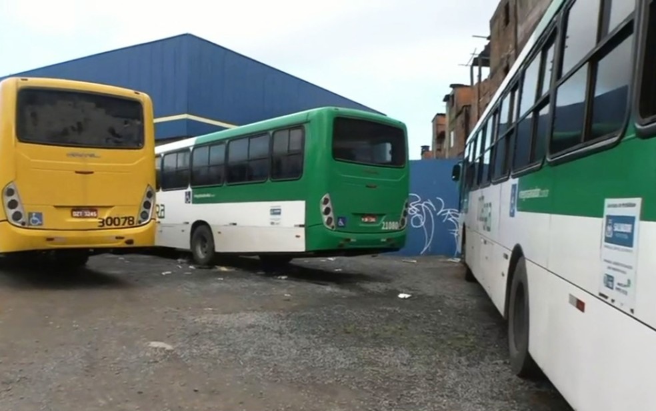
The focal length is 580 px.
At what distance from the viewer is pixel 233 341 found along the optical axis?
5.91 metres

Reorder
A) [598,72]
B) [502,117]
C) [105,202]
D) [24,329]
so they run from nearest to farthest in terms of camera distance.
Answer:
[598,72], [24,329], [502,117], [105,202]

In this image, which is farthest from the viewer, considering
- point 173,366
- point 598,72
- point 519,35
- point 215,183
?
point 519,35

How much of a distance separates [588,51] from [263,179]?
810cm

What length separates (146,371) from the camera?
492 cm

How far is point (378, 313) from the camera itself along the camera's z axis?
7.51 m

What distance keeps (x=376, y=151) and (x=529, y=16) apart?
591 inches

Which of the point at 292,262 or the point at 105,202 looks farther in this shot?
the point at 292,262

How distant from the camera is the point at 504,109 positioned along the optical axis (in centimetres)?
729

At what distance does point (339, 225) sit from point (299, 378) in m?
5.18

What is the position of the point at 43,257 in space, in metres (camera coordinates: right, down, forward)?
(-4.63, 0.85, 9.48)

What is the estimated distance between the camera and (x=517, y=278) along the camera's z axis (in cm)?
513

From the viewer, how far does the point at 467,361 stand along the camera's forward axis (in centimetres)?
547

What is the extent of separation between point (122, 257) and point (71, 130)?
6.50 meters

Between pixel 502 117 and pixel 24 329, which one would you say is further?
pixel 502 117

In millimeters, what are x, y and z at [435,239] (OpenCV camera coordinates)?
(3239, 1013, 17562)

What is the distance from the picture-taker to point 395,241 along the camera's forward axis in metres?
10.6

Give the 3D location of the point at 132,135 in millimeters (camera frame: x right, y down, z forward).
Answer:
(-3134, -1116, 9352)

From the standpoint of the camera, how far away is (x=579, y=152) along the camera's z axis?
11.3 feet

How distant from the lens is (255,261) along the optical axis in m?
14.1

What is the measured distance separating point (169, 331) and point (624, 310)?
192 inches

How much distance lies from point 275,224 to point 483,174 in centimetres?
390

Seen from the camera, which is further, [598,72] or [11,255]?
[11,255]
